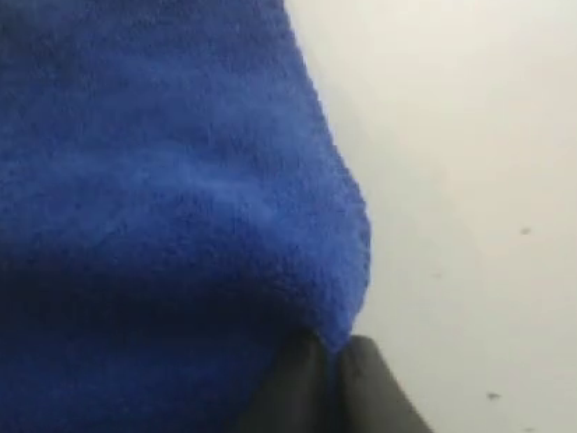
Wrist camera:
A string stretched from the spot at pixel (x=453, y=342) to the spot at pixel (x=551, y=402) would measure 25 millimetres.
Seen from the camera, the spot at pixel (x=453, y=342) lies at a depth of 155 millimetres.
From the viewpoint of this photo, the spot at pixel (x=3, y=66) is 166 millimetres away.
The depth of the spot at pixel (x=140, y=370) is 145 millimetres.
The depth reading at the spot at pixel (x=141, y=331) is 146 millimetres.
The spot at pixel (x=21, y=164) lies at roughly 156 millimetres from the camera.
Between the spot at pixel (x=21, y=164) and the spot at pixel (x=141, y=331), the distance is 46 millimetres.
